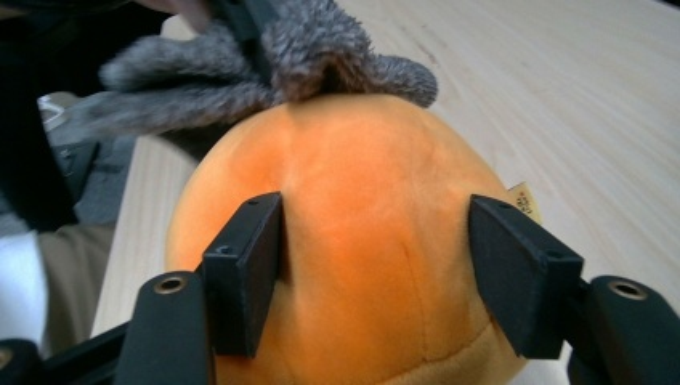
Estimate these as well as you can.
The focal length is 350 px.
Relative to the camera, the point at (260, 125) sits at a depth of 0.098 m.
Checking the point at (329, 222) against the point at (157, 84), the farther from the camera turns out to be the point at (157, 84).
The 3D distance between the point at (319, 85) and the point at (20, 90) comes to 0.360 m.
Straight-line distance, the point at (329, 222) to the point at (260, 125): 0.036 m.
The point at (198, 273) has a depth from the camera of 0.068 m.
